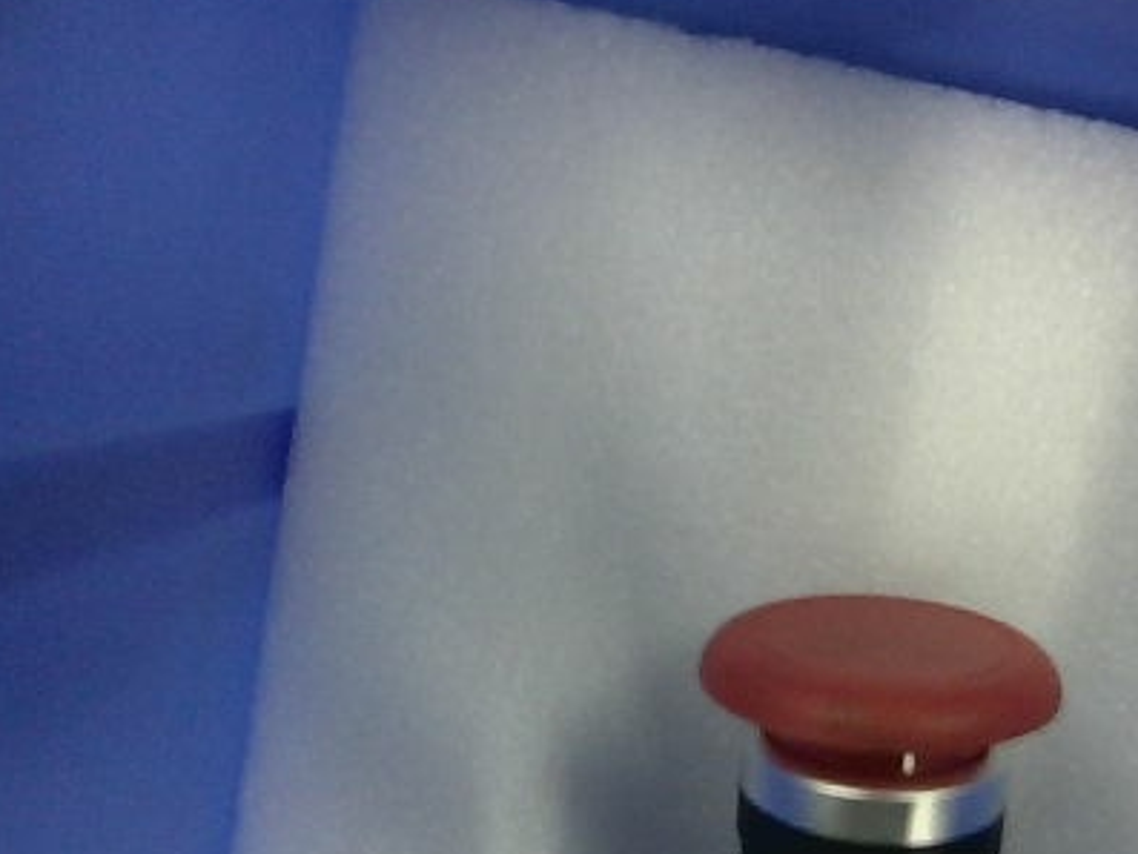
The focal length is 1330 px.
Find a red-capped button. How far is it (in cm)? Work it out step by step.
Position in the image: (872, 689)
Endpoints: (700, 669), (1056, 708)
Span in pixels = √((1056 - 700)² + (708 - 669)²) = 358 px
Actual span ≈ 3.9 cm
Depth = focal length · actual span / span in pixels = 1330 · 3.9 / 358 = 14.5 cm
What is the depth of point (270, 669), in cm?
17.1
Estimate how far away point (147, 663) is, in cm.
14.0
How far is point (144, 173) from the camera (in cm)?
11.8
